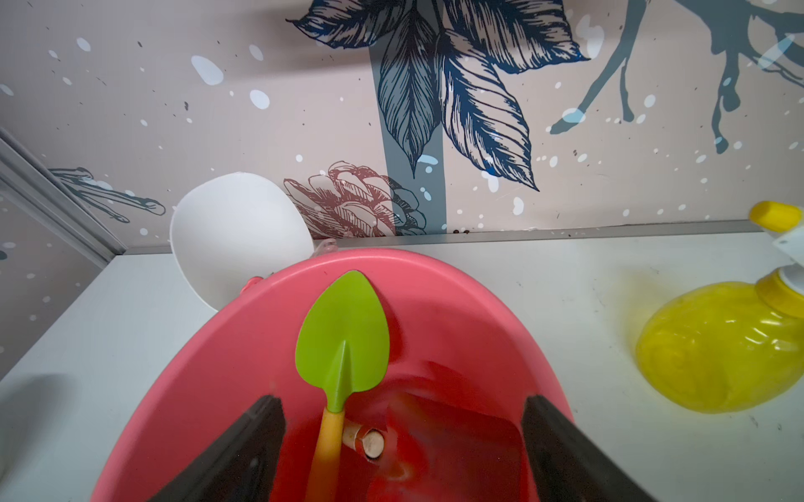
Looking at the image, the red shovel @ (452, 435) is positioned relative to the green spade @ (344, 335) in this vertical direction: down.
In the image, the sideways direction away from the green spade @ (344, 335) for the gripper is right.
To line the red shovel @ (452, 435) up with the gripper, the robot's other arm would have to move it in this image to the left.
